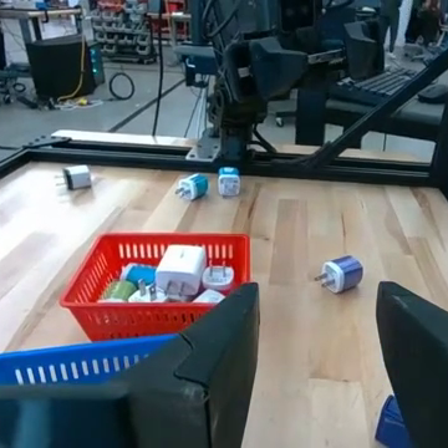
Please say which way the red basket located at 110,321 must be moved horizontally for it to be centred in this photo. Right
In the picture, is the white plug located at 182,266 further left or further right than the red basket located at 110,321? Right
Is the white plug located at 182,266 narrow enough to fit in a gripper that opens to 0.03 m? No
